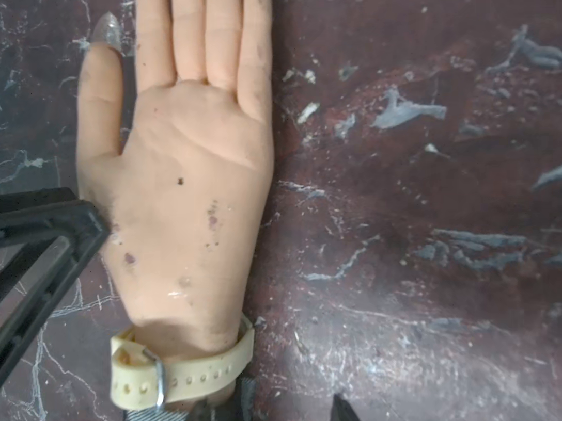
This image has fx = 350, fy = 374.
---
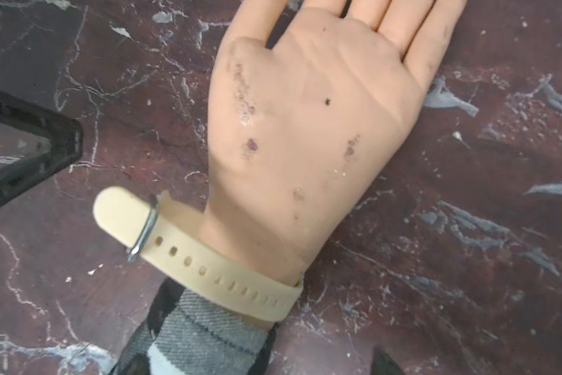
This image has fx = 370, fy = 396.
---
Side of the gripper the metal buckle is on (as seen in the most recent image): left
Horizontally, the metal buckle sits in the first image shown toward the left.
